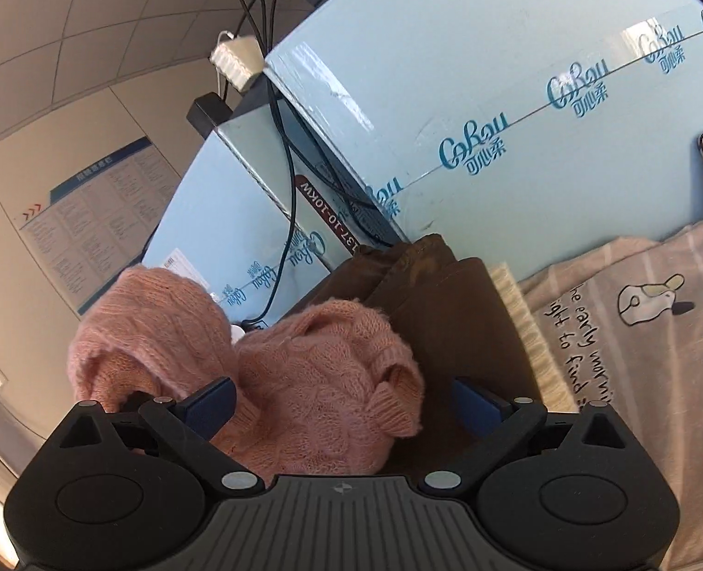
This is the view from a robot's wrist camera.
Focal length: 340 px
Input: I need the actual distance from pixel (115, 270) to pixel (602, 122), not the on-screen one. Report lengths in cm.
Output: 221.7
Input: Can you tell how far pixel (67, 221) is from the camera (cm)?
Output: 153.3
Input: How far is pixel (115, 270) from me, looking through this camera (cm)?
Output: 172.5
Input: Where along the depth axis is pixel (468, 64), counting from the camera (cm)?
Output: 18.0
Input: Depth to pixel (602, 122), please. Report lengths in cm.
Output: 16.8
